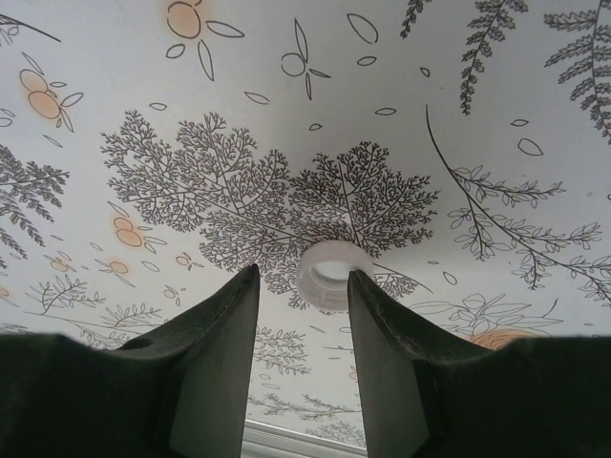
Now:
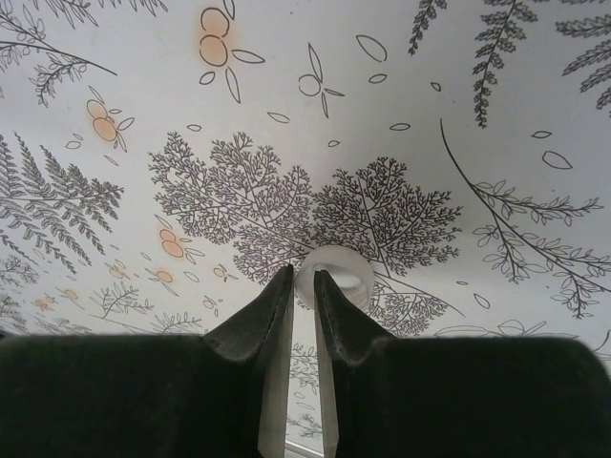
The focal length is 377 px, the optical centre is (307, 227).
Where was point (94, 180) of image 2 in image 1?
[30, 164]
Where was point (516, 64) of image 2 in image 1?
[504, 53]
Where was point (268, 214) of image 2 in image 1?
[241, 199]
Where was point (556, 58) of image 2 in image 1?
[540, 50]
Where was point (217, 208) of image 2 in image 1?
[182, 194]
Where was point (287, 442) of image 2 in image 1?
[248, 420]
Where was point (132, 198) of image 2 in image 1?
[79, 184]
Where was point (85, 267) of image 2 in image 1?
[19, 261]
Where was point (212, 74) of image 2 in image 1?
[181, 47]
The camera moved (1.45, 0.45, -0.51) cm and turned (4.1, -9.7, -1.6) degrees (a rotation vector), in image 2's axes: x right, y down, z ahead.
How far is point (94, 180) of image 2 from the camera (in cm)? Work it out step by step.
Same point in image 1: (30, 164)
Lens distortion: small
Without the rotation = (30, 164) rotated by (-4.1, 9.7, 1.6) degrees = (121, 190)
Shift in x = 121 - 94 = 27 px
Pixels from centre = 121 - 307 = -186 px
Depth = (focal length * move right - pixels from centre * move ahead) / shift = (377 * 1.45 - (-186) * (-0.51)) / 27 = (546.65 - 94.86) / 27 = 451.79 / 27 = 16.7 cm
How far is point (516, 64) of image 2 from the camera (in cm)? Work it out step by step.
Same point in image 1: (504, 53)
Lens distortion: small
Without the rotation = (504, 53) rotated by (-4.1, 9.7, 1.6) degrees = (591, 74)
Shift in x = 591 - 516 = 75 px
Pixels from centre = 591 - 307 = 284 px
Depth = (focal length * move right - pixels from centre * move ahead) / shift = (377 * 1.45 - 284 * (-0.51)) / 75 = (546.65 - (-144.84)) / 75 = 691.49 / 75 = 9.2 cm
